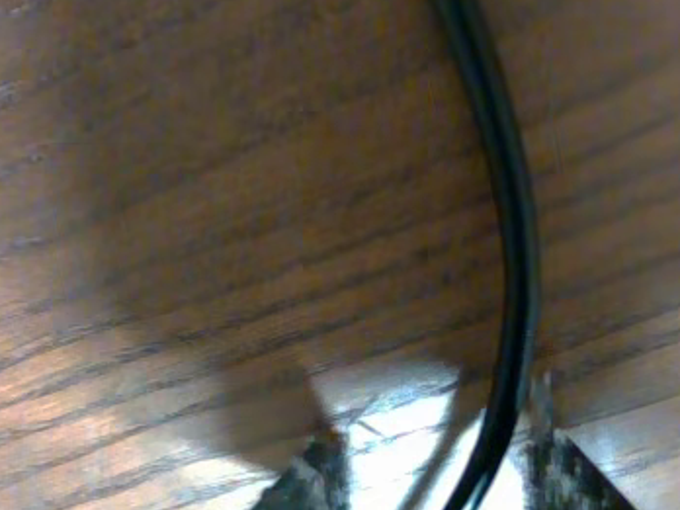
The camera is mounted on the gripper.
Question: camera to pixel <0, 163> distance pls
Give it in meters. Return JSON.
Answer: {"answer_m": 0.087}

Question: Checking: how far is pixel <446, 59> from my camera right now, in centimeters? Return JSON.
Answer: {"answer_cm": 7.7}

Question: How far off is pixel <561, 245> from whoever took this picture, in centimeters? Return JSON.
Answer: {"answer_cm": 8.3}

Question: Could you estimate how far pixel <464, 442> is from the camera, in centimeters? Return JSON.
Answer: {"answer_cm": 9.5}

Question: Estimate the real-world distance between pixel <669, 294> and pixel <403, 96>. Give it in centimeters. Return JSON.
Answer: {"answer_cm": 4.6}

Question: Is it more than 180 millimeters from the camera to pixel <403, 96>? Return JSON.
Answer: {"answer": false}

